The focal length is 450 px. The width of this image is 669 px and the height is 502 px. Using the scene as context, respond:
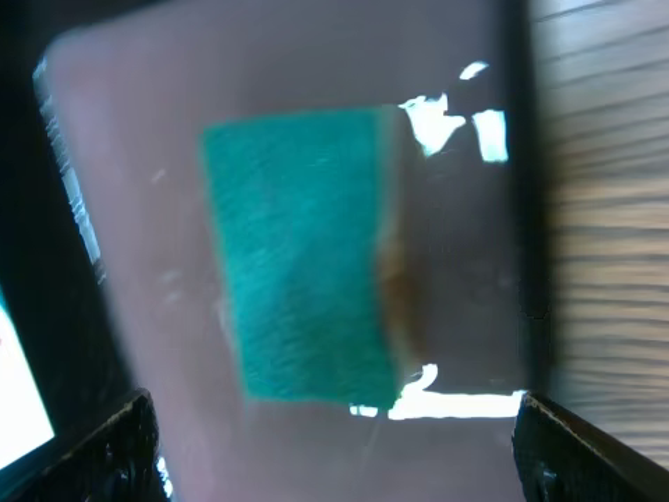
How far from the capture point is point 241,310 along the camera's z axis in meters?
0.145

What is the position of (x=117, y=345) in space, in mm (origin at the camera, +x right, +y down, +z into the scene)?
(-98, 42, 203)

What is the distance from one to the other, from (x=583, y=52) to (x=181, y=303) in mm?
165

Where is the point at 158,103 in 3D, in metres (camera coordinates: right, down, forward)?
(-0.064, -0.054, 0.164)

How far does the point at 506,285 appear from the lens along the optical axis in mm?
144

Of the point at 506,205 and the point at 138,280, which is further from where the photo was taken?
the point at 138,280

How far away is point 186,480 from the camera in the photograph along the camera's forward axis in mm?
217

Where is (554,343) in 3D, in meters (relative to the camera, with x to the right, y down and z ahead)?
(0.072, 0.030, 0.148)

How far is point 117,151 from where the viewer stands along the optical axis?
175 millimetres

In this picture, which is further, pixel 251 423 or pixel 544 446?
pixel 251 423

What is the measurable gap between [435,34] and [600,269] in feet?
0.282

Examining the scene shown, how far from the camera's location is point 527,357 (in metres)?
0.149

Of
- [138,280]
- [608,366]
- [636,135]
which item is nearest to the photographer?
[636,135]

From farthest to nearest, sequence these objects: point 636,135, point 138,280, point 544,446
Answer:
point 138,280 > point 636,135 > point 544,446

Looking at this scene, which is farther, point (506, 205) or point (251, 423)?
point (251, 423)

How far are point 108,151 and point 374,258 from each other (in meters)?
0.119

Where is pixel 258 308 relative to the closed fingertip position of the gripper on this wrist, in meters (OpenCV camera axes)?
(-0.023, -0.016, 0.048)

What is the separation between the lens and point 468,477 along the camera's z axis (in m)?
0.169

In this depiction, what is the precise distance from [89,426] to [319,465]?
0.445 feet

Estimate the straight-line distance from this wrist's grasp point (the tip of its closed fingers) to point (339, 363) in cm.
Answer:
4.5

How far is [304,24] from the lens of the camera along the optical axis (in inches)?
5.50

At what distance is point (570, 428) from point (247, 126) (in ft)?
0.342

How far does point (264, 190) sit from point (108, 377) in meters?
0.127

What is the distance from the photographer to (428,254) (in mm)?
150

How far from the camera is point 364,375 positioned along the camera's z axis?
5.43 inches

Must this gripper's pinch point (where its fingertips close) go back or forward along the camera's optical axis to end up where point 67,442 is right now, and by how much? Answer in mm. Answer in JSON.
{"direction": "back", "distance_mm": 26}

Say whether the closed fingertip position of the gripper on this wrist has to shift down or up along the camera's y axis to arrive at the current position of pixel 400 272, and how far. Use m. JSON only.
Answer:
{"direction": "up", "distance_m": 0.027}
